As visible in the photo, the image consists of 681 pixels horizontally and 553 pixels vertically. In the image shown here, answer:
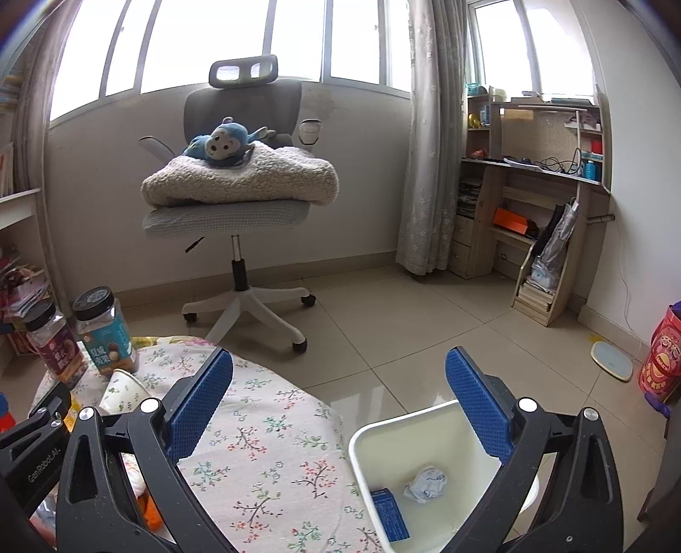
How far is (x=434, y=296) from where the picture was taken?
4.194ft

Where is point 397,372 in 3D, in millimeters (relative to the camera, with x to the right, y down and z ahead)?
(183, 305, 799)

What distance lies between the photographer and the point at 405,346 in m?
0.92

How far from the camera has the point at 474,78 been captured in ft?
4.55

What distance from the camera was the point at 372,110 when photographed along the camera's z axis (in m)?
1.26

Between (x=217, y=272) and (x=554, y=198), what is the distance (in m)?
1.88

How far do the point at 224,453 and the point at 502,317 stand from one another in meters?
1.24

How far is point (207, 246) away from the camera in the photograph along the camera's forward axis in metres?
1.19

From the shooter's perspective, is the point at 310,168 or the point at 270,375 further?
the point at 310,168

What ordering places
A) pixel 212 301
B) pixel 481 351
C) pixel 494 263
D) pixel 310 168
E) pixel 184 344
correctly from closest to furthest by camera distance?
pixel 184 344 < pixel 310 168 < pixel 481 351 < pixel 212 301 < pixel 494 263

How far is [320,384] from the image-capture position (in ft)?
2.44

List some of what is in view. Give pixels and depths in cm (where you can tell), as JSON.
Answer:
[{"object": "paper ball", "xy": [426, 485], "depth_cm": 37.6}, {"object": "blue box", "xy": [390, 515]}, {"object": "wooden desk", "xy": [532, 204], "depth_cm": 122.3}, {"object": "white bin", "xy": [370, 460], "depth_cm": 33.1}, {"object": "office chair", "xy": [230, 209], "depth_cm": 59.7}]

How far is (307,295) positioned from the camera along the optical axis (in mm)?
1146

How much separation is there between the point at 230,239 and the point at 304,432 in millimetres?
1121

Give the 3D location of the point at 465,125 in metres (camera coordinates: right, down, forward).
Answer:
(0.856, -1.046, 1.432)

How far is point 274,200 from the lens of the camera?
24.91 inches

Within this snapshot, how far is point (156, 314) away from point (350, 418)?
101.0 cm

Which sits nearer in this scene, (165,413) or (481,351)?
(165,413)
